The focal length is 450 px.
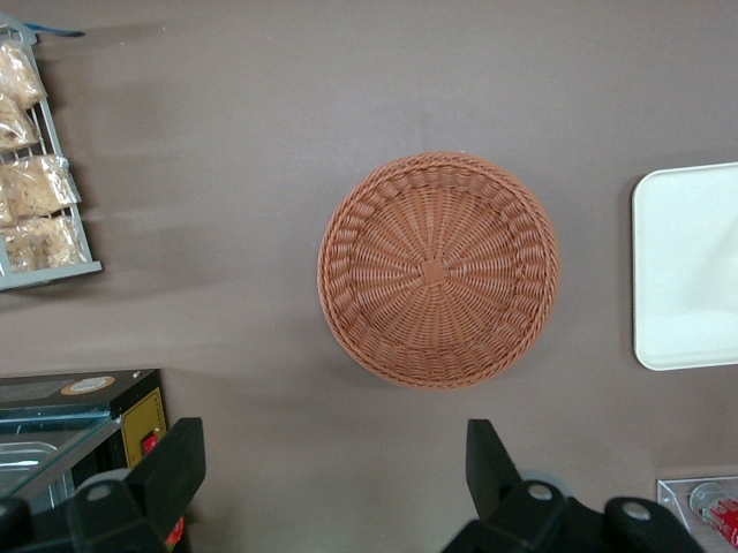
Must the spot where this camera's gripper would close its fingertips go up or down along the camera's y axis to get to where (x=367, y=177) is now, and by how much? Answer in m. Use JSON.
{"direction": "up", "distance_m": 0.175}

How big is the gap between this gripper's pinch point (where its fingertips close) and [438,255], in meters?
0.439

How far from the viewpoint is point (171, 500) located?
0.407 feet

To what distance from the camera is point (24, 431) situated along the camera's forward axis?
0.527 m

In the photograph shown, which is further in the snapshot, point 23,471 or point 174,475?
point 23,471

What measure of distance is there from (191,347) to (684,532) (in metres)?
0.626

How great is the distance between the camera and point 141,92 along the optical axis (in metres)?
0.577

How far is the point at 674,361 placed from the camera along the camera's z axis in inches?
23.74

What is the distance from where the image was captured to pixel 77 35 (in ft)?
1.867

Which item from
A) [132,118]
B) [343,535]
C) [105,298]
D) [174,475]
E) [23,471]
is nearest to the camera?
[174,475]

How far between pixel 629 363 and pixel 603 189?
239 millimetres

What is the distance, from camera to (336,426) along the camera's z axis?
63.9 centimetres

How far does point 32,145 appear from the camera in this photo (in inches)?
23.06

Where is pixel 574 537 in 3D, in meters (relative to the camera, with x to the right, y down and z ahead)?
(0.045, 0.056, 0.098)

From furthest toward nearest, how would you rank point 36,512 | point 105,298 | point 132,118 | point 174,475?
point 105,298, point 132,118, point 36,512, point 174,475

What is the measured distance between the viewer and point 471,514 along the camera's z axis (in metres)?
0.652

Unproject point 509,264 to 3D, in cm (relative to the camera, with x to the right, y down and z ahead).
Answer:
(17.7, -2.4, 57.9)

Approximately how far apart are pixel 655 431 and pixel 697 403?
0.219 feet

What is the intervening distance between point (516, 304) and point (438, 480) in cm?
28.3

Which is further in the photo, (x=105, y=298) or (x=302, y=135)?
(x=105, y=298)

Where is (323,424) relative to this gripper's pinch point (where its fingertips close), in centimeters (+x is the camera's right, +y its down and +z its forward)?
(-5.8, 15.1, 47.6)

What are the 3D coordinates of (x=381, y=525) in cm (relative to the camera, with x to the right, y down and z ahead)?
(1.3, 36.1, 66.0)

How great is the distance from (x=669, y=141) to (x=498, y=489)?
611 mm

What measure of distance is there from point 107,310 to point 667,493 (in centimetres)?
82.9

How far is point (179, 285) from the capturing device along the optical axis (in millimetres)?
615

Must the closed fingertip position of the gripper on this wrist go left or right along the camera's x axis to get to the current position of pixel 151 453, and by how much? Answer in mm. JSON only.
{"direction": "left", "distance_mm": 49}

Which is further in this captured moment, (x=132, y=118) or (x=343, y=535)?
(x=343, y=535)
